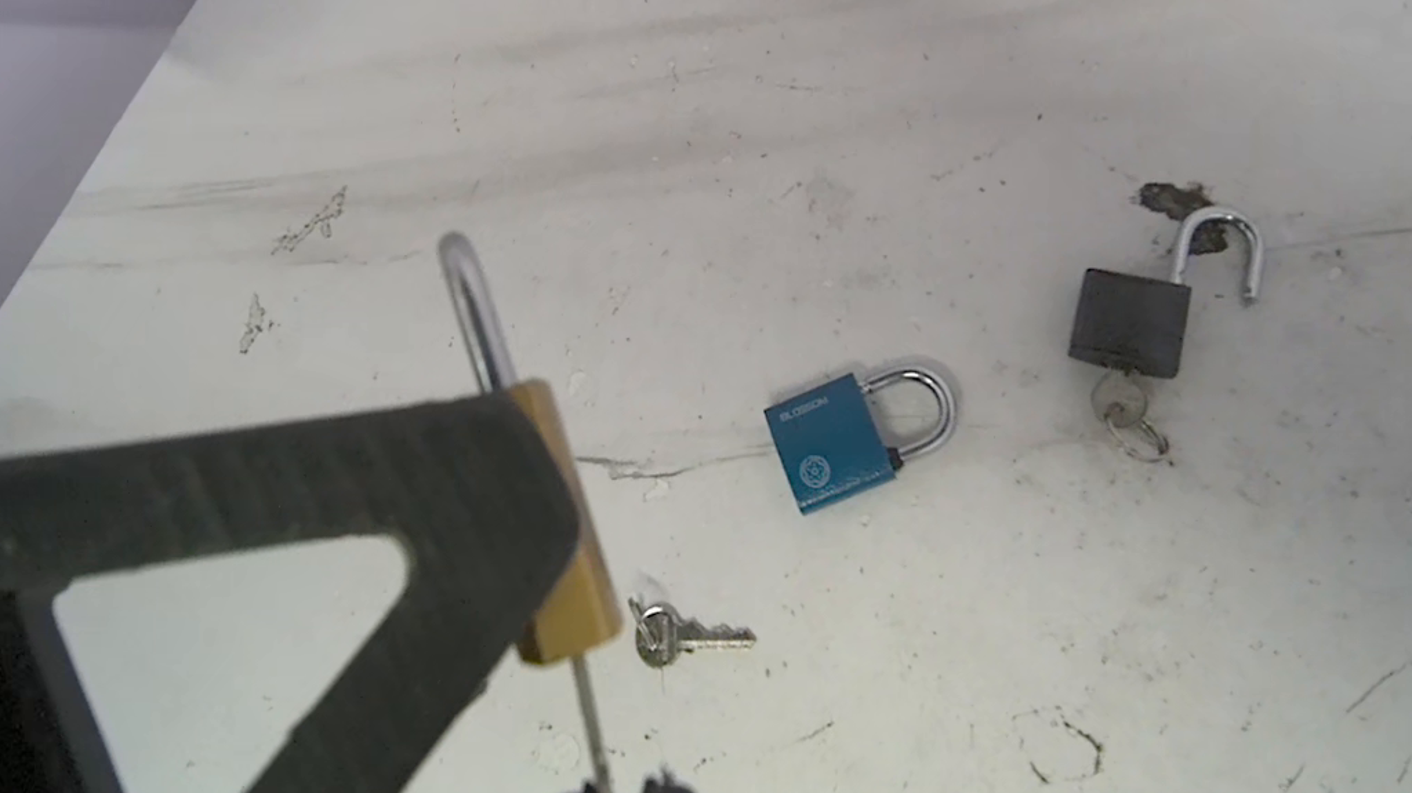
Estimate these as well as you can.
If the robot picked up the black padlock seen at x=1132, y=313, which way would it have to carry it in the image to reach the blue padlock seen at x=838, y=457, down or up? down
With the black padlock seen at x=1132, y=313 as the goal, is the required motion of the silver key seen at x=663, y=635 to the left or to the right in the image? right
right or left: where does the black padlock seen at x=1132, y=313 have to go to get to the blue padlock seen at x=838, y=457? left
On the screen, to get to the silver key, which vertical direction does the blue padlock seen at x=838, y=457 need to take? down
